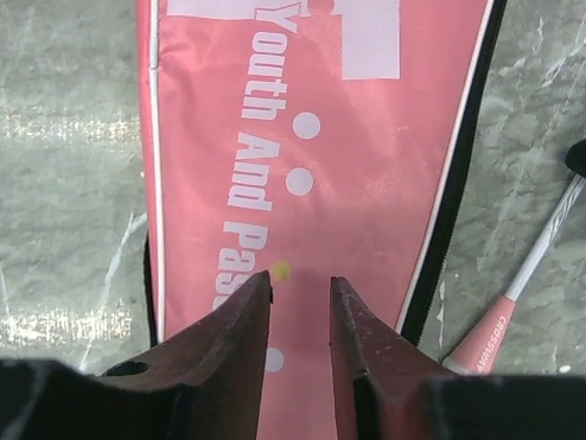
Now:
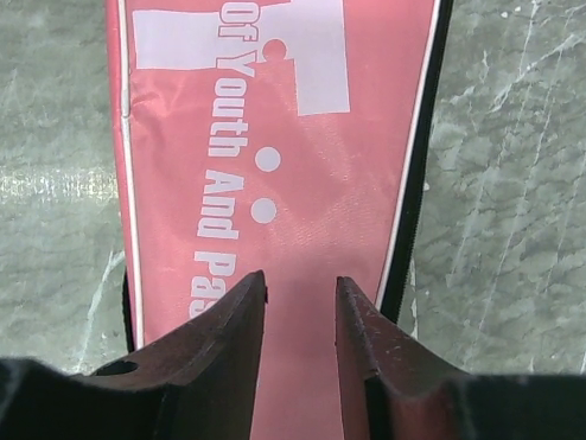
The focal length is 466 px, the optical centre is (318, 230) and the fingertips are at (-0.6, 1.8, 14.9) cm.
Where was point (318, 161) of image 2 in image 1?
[361, 131]
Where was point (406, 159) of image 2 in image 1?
[453, 134]
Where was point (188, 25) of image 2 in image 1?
out of view
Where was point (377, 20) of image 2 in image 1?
out of view
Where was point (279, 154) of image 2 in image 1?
[319, 121]
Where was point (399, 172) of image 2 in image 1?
[445, 148]
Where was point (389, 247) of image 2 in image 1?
[428, 227]
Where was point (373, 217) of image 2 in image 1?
[414, 195]
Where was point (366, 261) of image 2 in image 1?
[404, 241]
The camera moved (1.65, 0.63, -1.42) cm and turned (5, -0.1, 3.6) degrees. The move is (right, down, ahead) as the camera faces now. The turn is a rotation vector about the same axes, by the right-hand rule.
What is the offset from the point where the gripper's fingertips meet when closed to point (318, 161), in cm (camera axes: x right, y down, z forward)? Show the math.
Match in image 1: (361, 131)
Lens distortion: small
Corrected for the turn = (361, 131) rotated by (-5, 0.1, -3.6) degrees = (356, 170)
Disparity in x = 356 − 318 = 38 px
Pixels from centre = 356 − 318 = 38 px
Depth = (focal length × move right − pixels from centre × move ahead) ÷ disparity = (466 × 1.65 − 38 × (-1.42)) ÷ 38 = (768.9 − (-53.96)) ÷ 38 = 822.86 ÷ 38 = 21.7 cm
Right of the camera = (x − centre x) × depth ÷ focal length = (318 − 318) × 21.7 ÷ 466 = 0.0 cm
Down from the camera = (y − centre y) × depth ÷ focal length = (161 − 230) × 21.7 ÷ 466 = -3.2 cm
From the fingertips = (right, down, depth) − fingertips = (0.0, -3.2, 21.7) − (-0.6, 1.8, 14.9) = (0.6, -5.0, 6.8) cm
Is that point where the fingertips would close? no
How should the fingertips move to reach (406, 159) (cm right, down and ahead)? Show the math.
Match in image 1: (453, 134)
Lens distortion: small
Corrected for the turn = (453, 134) rotated by (-5, 0.1, -3.6) degrees = (447, 168)
Disparity in x = 447 − 406 = 41 px
Pixels from centre = 447 − 318 = 129 px
Depth = (focal length × move right − pixels from centre × move ahead) ÷ disparity = (466 × 1.65 − 129 × (-1.42)) ÷ 41 = (768.9 − (-183.18)) ÷ 41 = 952.08 ÷ 41 = 23.2 cm
Right of the camera = (x − centre x) × depth ÷ focal length = (406 − 318) × 23.2 ÷ 466 = 4.4 cm
Down from the camera = (y − centre y) × depth ÷ focal length = (159 − 230) × 23.2 ÷ 466 = -3.5 cm
From the fingertips = (right, down, depth) − fingertips = (4.4, -3.5, 23.2) − (-0.6, 1.8, 14.9) = (5.0, -5.3, 8.3) cm
Is that point where the fingertips would close? no
